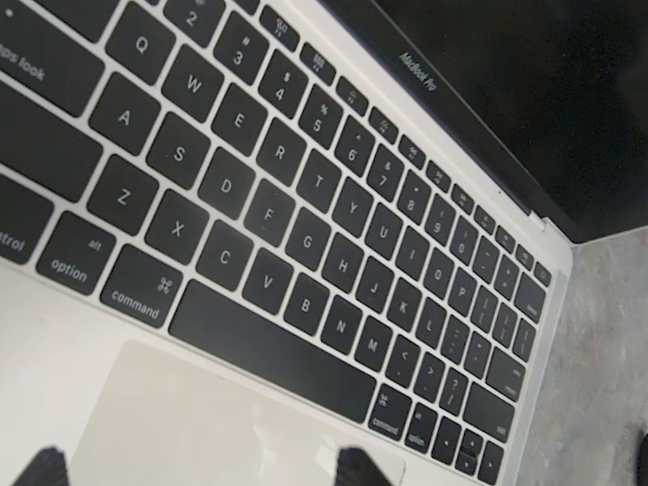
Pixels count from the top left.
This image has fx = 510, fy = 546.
**Question:** For my depth test, please say which of the spot at (200, 470) and the spot at (489, 324) is the farther object.
**Answer:** The spot at (489, 324)

**Question:** For my depth test, please say which of the spot at (11, 228) and the spot at (349, 209) is the farther object.
**Answer:** The spot at (349, 209)

**Question:** For my depth test, please say which of the spot at (548, 271) and the spot at (432, 380) is the farther object.
**Answer:** The spot at (548, 271)

**Question:** Find the distance between the spot at (392, 37) and the camera. A rough figure will do.
**Answer:** 8 in

